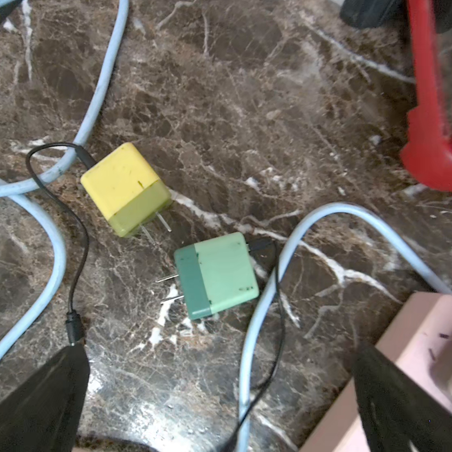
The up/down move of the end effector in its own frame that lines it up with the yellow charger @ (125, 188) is 1.9 cm up.
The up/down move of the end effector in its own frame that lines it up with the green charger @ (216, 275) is 2.4 cm down.
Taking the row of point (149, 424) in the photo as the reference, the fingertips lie above it.
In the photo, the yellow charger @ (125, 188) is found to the left of the gripper.
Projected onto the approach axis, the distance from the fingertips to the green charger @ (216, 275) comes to 7.1 cm.
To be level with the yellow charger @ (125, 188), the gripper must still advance 9.9 cm.
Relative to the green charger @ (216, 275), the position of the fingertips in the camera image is lower.
